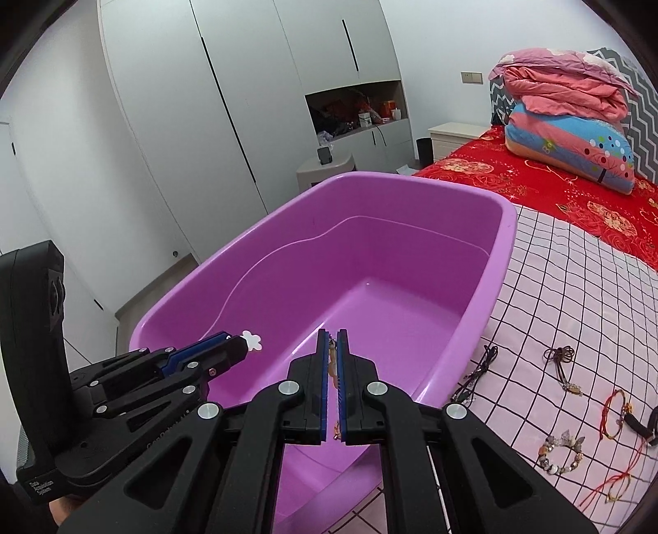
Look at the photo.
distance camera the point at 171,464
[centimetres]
4.7
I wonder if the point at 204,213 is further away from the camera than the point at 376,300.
Yes.
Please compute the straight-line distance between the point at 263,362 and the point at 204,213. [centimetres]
121.9
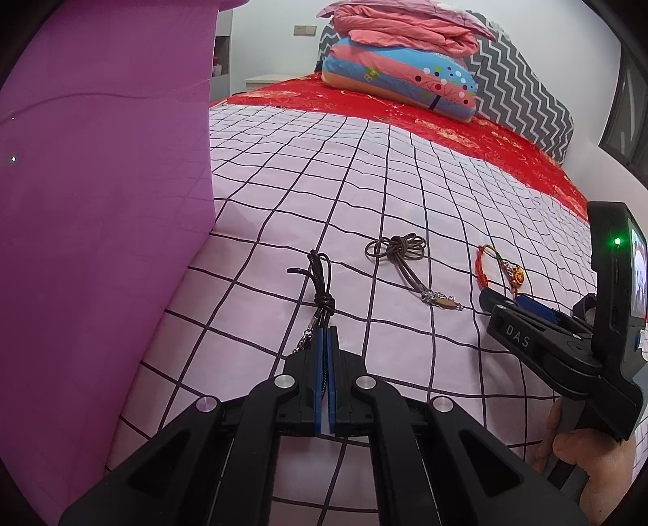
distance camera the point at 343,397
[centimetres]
7.4
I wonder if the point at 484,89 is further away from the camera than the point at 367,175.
Yes.
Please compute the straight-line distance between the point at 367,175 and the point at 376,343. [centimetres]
21.1
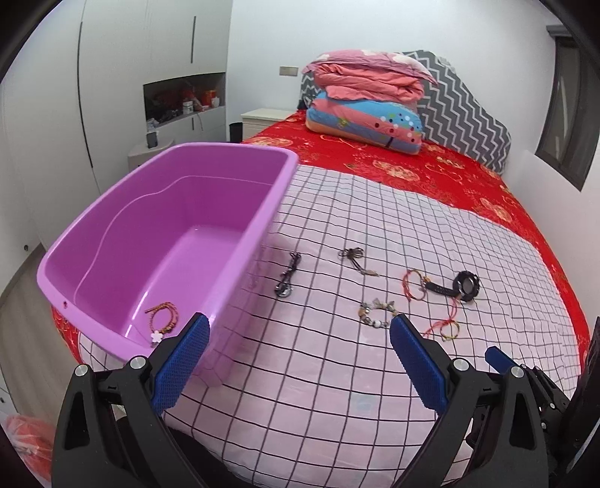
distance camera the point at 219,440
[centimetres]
20.5
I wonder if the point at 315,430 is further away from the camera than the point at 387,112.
No.
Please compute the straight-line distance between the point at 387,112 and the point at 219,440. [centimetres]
130.3
